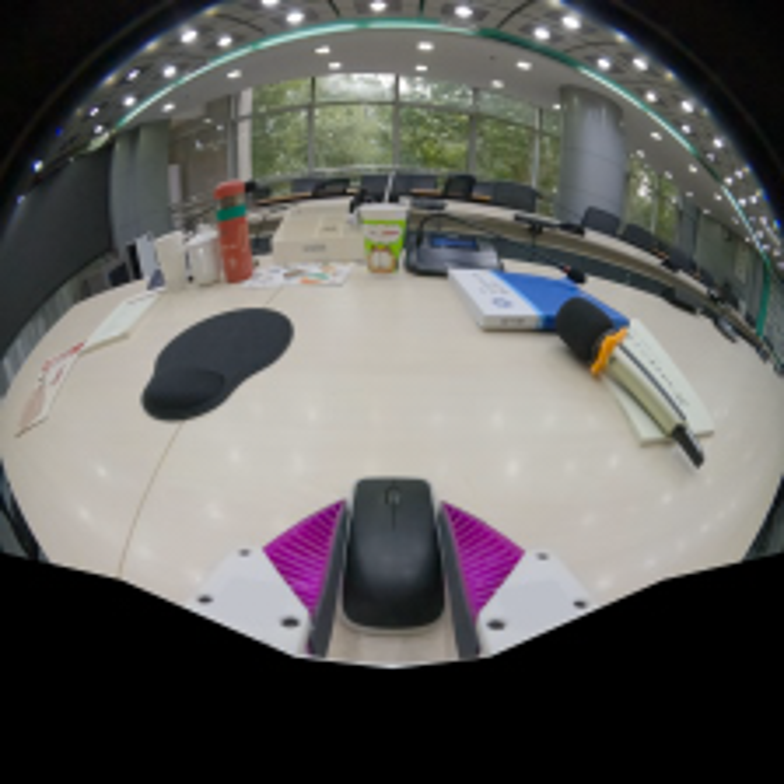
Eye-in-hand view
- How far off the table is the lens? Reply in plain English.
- The camera is at 19.5 centimeters.
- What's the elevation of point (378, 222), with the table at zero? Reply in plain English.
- It's 10.9 centimeters up.
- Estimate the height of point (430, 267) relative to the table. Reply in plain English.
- Its height is 1.7 centimeters.
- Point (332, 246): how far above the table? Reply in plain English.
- It's 3.5 centimeters up.
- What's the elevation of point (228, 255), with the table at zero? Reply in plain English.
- Its height is 6.0 centimeters.
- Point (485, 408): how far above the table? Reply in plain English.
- Its height is 0.0 centimeters.
